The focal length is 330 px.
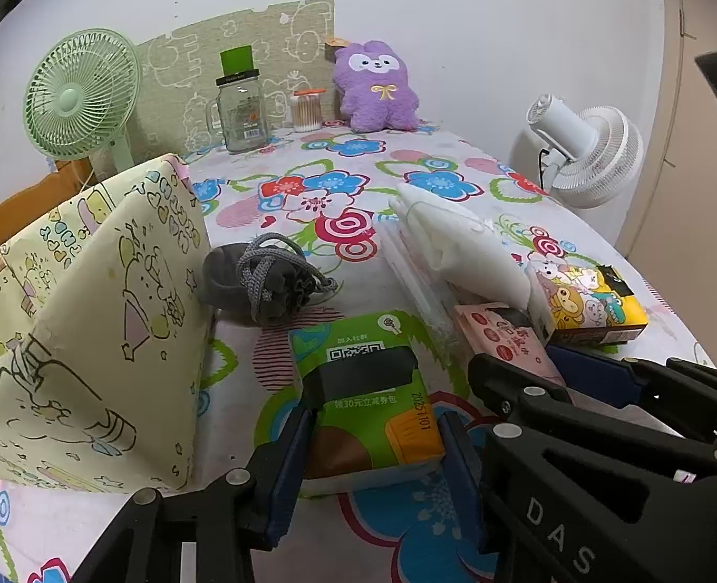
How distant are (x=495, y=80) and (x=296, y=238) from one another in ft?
2.283

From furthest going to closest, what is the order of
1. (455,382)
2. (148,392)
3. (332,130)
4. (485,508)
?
1. (332,130)
2. (455,382)
3. (148,392)
4. (485,508)

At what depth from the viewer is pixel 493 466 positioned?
5.8cm

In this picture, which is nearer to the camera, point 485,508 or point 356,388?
point 485,508

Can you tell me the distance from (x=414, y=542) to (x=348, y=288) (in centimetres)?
14.6

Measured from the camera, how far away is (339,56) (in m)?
0.497

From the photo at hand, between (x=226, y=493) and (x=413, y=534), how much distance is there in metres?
0.074

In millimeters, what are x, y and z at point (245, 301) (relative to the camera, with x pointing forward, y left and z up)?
(161, 58, -4)

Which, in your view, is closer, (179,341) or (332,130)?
(179,341)

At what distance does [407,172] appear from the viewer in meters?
0.348

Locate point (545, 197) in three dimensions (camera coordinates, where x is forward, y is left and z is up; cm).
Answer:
(30.7, -20.4, 11.1)

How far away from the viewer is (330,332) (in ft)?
0.457

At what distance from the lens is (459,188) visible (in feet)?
1.027

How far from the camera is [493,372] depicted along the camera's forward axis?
0.114 m

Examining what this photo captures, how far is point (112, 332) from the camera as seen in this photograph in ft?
0.266

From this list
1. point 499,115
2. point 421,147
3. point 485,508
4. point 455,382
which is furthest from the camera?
point 499,115

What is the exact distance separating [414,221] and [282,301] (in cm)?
8.1

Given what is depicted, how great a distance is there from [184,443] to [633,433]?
0.155m

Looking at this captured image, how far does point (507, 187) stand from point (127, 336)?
0.359 m

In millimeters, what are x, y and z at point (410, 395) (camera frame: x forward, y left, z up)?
(114, -19, -38)

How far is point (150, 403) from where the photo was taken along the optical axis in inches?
3.75

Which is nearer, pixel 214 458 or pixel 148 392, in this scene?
pixel 148 392

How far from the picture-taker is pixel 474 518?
56 millimetres
